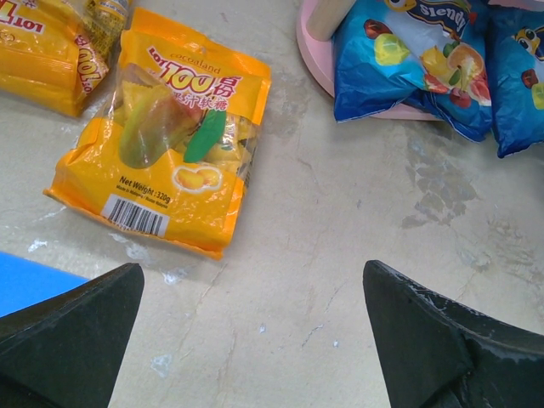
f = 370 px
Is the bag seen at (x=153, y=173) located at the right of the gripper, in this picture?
no
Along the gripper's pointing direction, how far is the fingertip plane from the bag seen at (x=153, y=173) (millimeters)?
Approximately 109 mm.
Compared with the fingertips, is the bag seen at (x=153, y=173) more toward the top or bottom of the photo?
Top.
